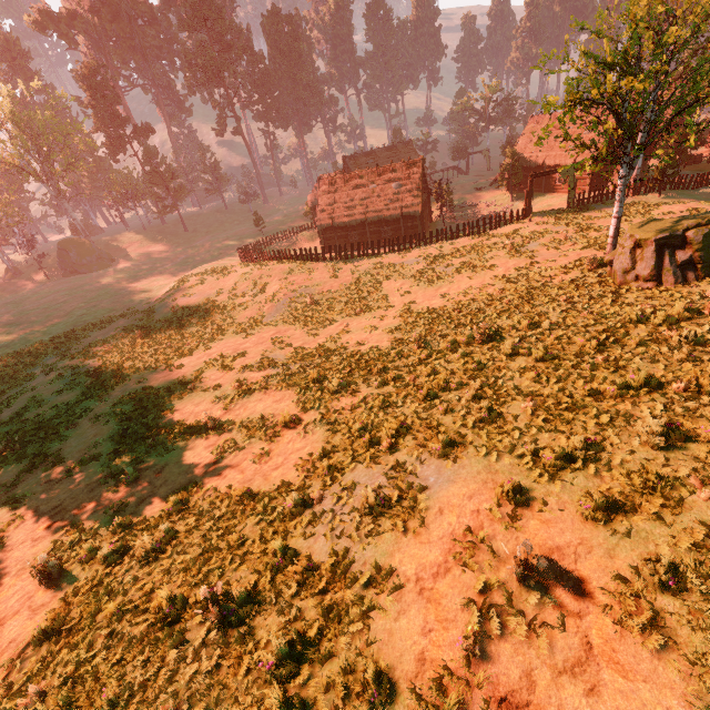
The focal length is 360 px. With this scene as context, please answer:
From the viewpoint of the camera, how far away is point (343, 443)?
420 inches

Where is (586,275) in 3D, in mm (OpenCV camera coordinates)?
(11311, -3879, 17359)

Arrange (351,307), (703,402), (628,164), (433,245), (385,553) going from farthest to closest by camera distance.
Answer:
(433,245), (351,307), (628,164), (703,402), (385,553)

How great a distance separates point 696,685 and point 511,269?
68.9 ft

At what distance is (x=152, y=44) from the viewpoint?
223ft

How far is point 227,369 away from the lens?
18422mm

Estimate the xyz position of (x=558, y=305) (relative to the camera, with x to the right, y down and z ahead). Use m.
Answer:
(8.65, -2.10, 15.09)

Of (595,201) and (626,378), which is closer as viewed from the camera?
(626,378)

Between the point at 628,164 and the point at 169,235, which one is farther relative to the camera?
the point at 169,235

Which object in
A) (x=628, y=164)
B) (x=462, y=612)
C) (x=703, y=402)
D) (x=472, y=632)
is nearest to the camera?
(x=472, y=632)

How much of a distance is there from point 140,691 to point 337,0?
351 feet

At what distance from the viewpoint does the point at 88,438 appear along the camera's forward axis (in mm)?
15414

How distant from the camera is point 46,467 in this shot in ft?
45.9

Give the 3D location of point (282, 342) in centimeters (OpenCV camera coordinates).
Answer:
(-428, -75, 2091)

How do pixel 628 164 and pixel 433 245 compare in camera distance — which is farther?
pixel 433 245

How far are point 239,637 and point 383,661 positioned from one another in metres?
2.63

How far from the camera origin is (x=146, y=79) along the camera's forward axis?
69.3 metres

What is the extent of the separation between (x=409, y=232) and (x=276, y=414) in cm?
3198

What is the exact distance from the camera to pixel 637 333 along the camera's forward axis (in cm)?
1081

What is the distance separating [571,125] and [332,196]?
2818cm

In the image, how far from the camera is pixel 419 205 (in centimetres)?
3775

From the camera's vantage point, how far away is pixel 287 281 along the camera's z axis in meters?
28.1

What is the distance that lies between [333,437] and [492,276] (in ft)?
52.4
